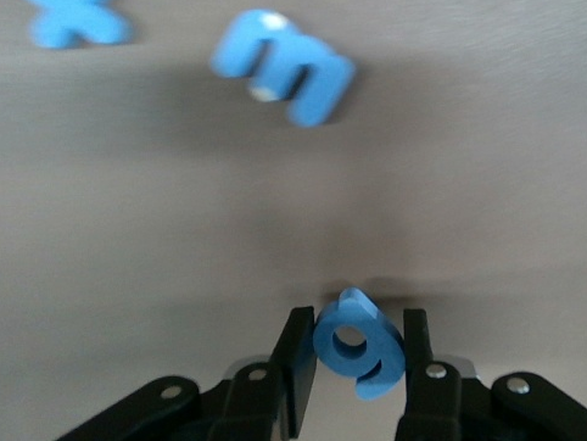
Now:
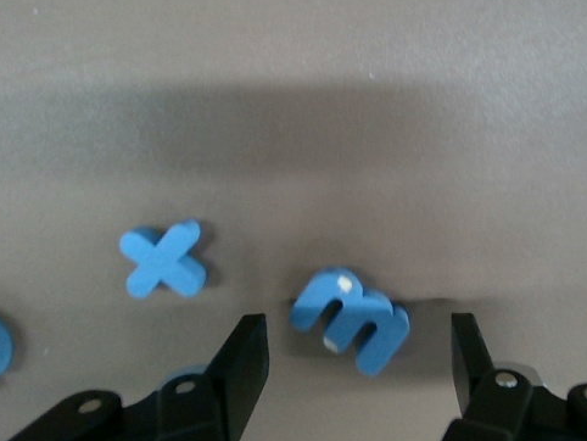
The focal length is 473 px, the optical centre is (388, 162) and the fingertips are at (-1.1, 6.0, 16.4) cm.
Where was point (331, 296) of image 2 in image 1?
[259, 33]
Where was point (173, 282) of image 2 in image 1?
[87, 29]
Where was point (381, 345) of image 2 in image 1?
[320, 88]
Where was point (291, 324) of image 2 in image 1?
[210, 67]
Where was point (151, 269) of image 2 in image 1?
[60, 15]
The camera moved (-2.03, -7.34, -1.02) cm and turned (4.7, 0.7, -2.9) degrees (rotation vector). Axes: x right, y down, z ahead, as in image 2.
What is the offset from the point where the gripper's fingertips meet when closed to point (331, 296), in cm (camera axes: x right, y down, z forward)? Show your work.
Match in image 1: (259, 33)
Lens distortion: small
Without the rotation = (259, 33) rotated by (-4.7, -0.7, 2.9) degrees = (261, 67)
Disparity in y = 67 - 296 = -229 px
Pixels from centre = 67 - 162 = -95 px
Depth = (focal length · move down - pixels from centre · move ahead) / disparity = (473 · (-7.34) - (-95) · (-1.02)) / (-229) = (-3471.82 - 96.9) / (-229) = -3568.72 / (-229) = 15.6 cm
Right of the camera = (x - centre x) · depth / focal length = (331 - 388) · 15.6 / 473 = -1.9 cm
Down from the camera = (y - centre y) · depth / focal length = (296 - 162) · 15.6 / 473 = 4.4 cm
From the fingertips = (right, down, depth) - fingertips = (-1.9, 4.4, 15.6) - (-1.1, 6.0, 16.4) = (-0.8, -1.6, -0.8) cm
Would closing now pinch that exact spot? maybe
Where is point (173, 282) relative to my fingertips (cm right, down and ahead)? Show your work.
Match in image 1: (87, 29)
Lens distortion: small
Without the rotation = (87, 29) rotated by (-4.7, -0.7, 2.9) degrees = (91, 54)
Disparity in y = 54 - 282 = -228 px
Pixels from centre = 54 - 162 = -108 px
Depth = (focal length · move down - pixels from centre · move ahead) / disparity = (473 · (-7.34) - (-108) · (-1.02)) / (-228) = (-3471.82 - 110.16) / (-228) = -3581.98 / (-228) = 15.7 cm
Right of the camera = (x - centre x) · depth / focal length = (173 - 388) · 15.7 / 473 = -7.1 cm
Down from the camera = (y - centre y) · depth / focal length = (282 - 162) · 15.7 / 473 = 4.0 cm
From the fingertips = (right, down, depth) - fingertips = (-7.1, 4.0, 15.7) - (-1.1, 6.0, 16.4) = (-6.0, -2.0, -0.7) cm
Would closing now pinch that exact spot? no
